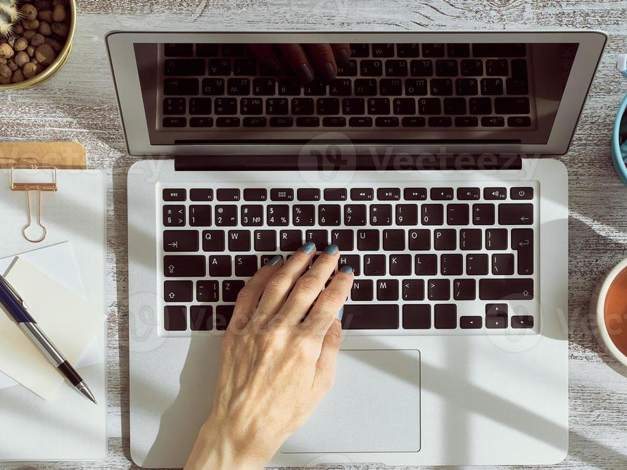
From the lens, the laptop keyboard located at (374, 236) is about 60.7 centimetres away.
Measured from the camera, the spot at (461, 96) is 58.0 centimetres away.
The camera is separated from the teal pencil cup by 57.9 centimetres.
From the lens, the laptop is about 60.8 centimetres away.
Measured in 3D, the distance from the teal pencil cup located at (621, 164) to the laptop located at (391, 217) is 16.2 centimetres.
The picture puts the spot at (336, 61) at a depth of 56.6 centimetres.
